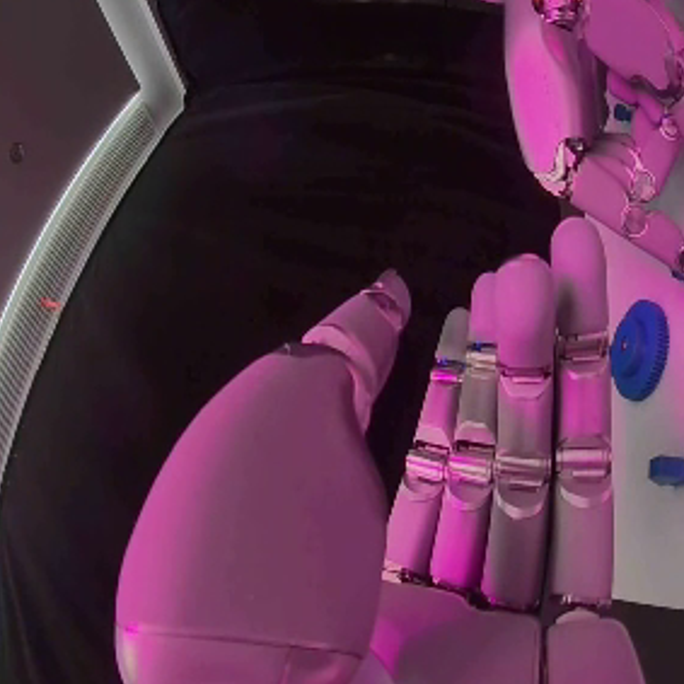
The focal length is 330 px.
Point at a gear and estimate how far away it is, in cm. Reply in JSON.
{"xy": [639, 349], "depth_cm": 18.5}
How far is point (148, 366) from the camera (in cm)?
79.7
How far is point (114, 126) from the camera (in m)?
0.984
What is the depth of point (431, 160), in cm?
81.9
